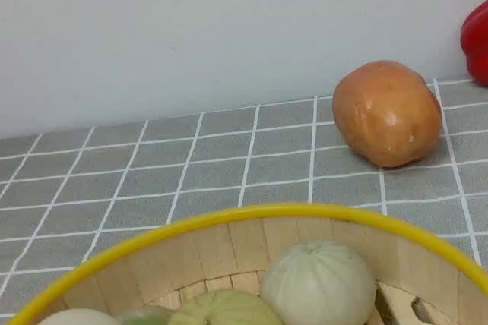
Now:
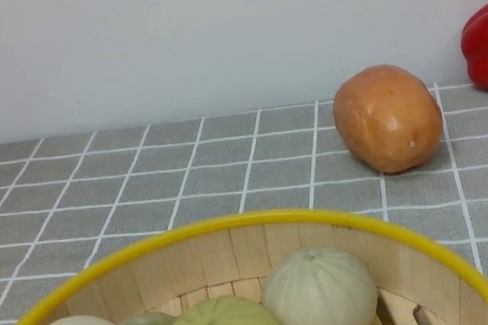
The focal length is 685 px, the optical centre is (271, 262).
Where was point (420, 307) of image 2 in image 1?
[419, 299]
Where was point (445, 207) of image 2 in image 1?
[443, 201]
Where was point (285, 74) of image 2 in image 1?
[284, 69]
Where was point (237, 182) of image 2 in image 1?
[236, 177]
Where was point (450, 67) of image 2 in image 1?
[449, 62]
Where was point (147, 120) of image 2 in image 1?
[146, 115]
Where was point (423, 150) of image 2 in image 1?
[422, 145]
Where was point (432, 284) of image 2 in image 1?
[430, 277]
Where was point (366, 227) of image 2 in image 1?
[364, 221]
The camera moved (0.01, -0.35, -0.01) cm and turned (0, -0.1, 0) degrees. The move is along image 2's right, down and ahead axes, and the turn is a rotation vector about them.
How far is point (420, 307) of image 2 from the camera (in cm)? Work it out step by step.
Same point in image 1: (419, 299)
Lens distortion: small
Without the rotation = (419, 299) rotated by (0, 0.1, 0) degrees = (420, 299)
Parallax in y = 299 - 307 = -8 px, too small to triangulate
Depth: about 31.1 cm
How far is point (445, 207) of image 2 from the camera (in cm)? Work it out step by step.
Same point in image 1: (443, 201)
Lens distortion: small
Without the rotation = (443, 201) rotated by (0, 0.1, 0) degrees = (444, 201)
Parallax in y = 201 - 207 = -6 px, too small to triangulate
Depth: about 37.0 cm
